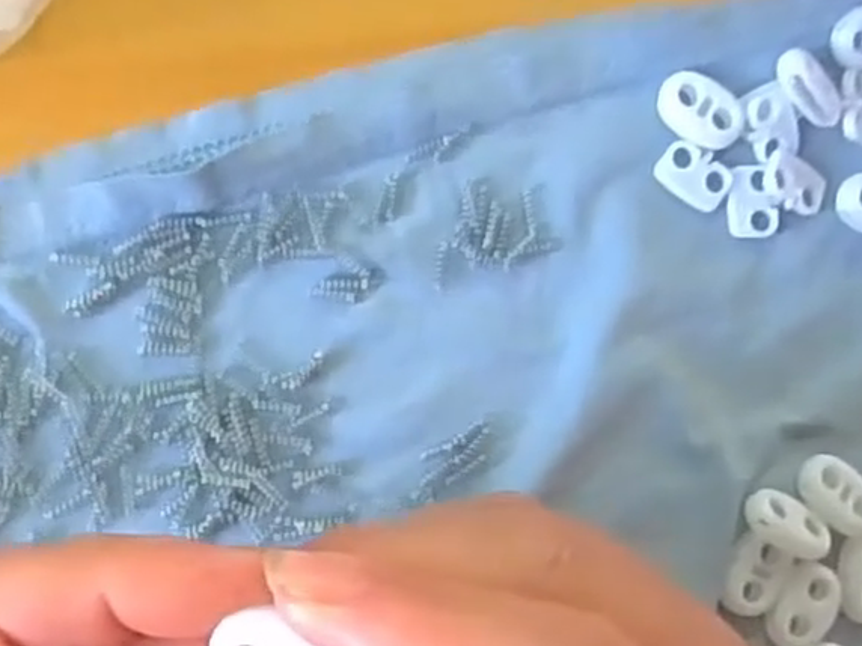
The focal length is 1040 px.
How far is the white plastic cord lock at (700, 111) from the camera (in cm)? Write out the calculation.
Edge pixels: (657, 111), (743, 111)
Actual span ≈ 2.1 cm
Span in the image = 743 - 657 = 86 px
Depth = focal length * actual span / span in the image = 1040 * 2.1 / 86 = 25.4 cm
